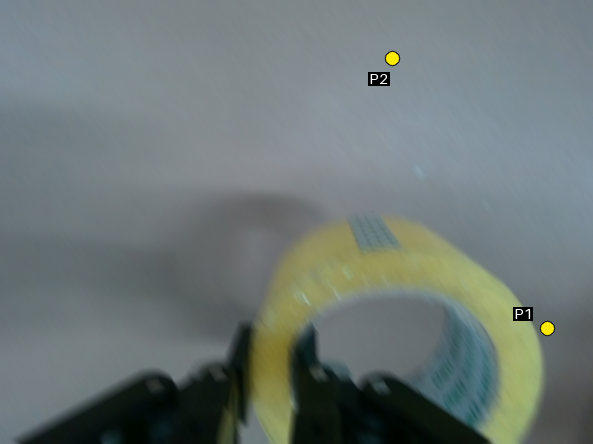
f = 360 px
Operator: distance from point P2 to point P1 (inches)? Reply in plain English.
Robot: Measured point to point, point P2 and point P1 are 11.1 inches apart.
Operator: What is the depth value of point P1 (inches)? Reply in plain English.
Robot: The camera sees point P1 at a depth of 13.0 inches.
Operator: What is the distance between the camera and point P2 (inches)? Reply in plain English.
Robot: The distance between the camera and point P2 comes out to 9.5 inches.
